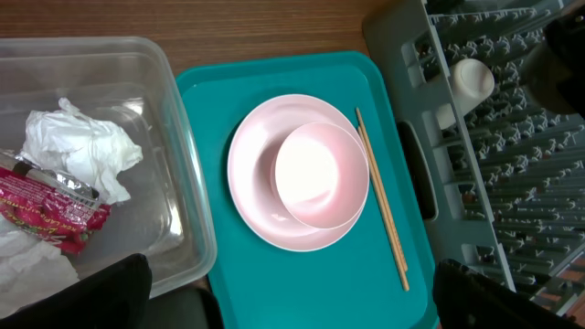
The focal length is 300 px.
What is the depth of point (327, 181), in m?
0.379
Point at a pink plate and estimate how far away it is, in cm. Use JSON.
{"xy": [289, 111], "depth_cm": 36.4}
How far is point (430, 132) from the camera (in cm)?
40.1
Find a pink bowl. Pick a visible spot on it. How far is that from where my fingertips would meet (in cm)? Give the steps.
Where the fingertips would meet: at (290, 270), depth ≈ 9.5 cm
Pink bowl: at (322, 170), depth ≈ 37.8 cm
Forward = object depth − fingertip depth = 37.8 − 9.5 = 28.3 cm
Right of the fingertips ≈ 3.7 cm
Down from the fingertips ≈ -2.7 cm
Straight-line distance = √(forward² + right² + down²) = √(28.3² + 3.7² + (-2.7)²) = 28.7 cm
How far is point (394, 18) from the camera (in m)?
0.408
